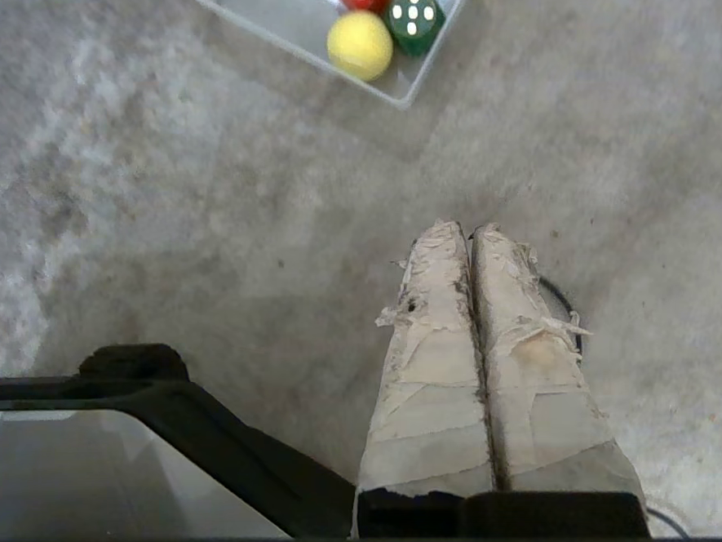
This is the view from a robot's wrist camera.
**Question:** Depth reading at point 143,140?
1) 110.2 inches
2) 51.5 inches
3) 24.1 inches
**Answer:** 3) 24.1 inches

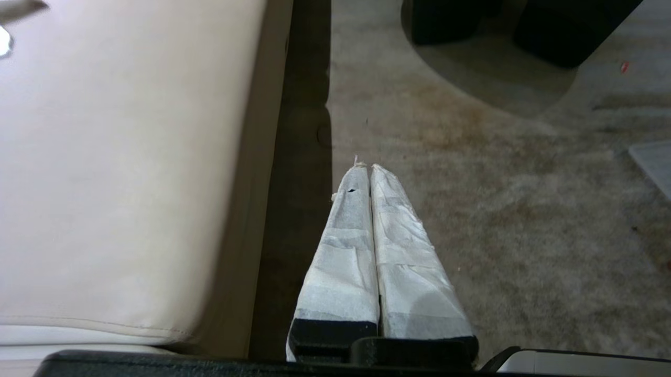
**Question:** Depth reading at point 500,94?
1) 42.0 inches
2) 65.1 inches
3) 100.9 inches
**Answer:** 1) 42.0 inches

